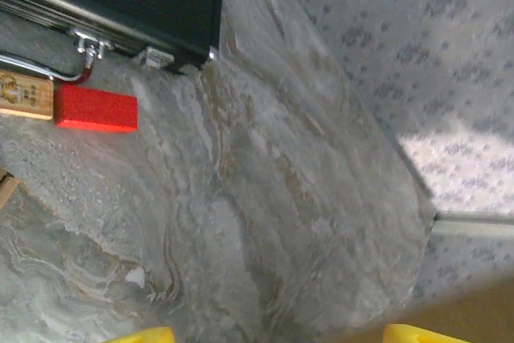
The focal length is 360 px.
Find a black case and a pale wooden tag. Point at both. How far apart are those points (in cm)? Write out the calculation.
Black case: at (141, 22), depth: about 28.0 cm
Pale wooden tag: at (10, 90), depth: about 26.3 cm
Difference in the image plane: about 11.0 cm
Depth difference = 28.0 - 26.3 = 1.7 cm
Distance = sqrt(difference in the image plane^2 + depth difference^2) = sqrt(11.0^2 + 1.7^2) = 11.1 cm
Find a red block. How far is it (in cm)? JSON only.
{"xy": [95, 110], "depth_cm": 29.1}
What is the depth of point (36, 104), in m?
0.275
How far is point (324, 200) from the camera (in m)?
0.548
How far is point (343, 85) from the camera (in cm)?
57.0
